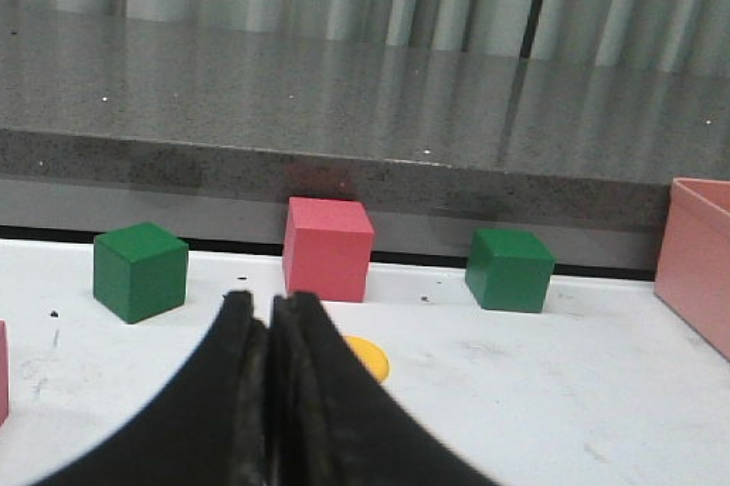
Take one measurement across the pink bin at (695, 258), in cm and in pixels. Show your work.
Actual size: about 11.9 cm
Edges: (693, 179), (693, 325)
Apparent size = 325 - 179 = 146 px
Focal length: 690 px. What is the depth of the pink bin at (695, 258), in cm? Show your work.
Depth = focal length * actual size / apparent size = 690 * 11.9 / 146 = 56.2 cm
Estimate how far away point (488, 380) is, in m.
0.463
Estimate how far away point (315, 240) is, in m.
0.514
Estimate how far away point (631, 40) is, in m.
1.210
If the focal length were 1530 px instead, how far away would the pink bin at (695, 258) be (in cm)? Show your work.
Depth = focal length * actual size / apparent size = 1530 * 11.9 / 146 = 124.7 cm
